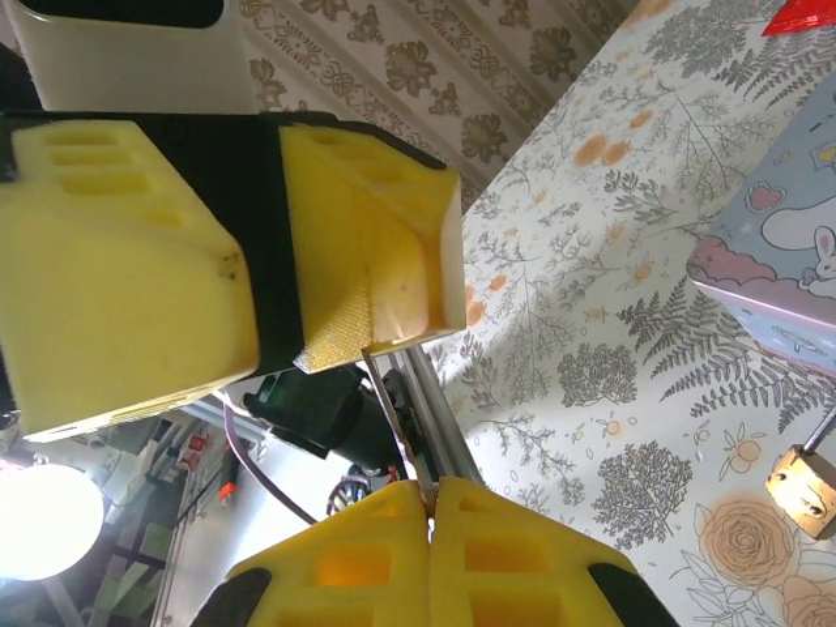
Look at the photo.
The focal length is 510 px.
How much more forward travel do the fingers need to be level with the padlock?
(A) 61mm
(B) 93mm
=> (B) 93mm
The gripper needs to line up with the padlock; what side-to-side move does that take?
(A) 161mm left
(B) 161mm right
=> (B) 161mm right
